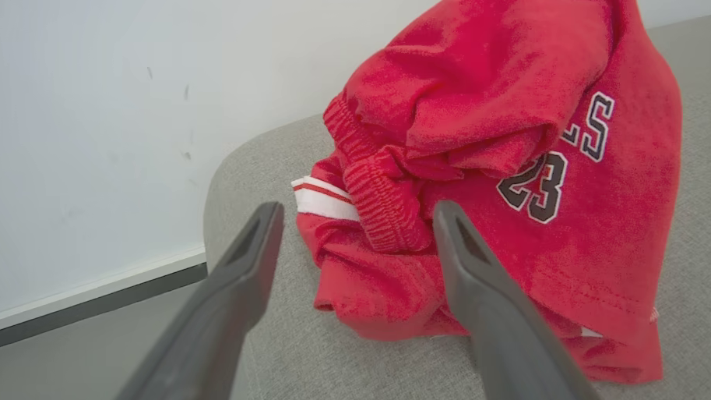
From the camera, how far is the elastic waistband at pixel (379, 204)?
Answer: About 15.4 cm.
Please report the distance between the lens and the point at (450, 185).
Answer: Maybe 15.6 cm.
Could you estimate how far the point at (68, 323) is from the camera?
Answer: Somewhere near 63.3 cm.
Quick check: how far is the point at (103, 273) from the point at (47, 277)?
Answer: About 8.1 cm.
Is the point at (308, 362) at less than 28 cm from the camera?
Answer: Yes
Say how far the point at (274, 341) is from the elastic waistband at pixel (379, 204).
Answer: Roughly 11.6 cm.
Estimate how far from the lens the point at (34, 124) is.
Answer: Roughly 48.1 cm from the viewpoint.
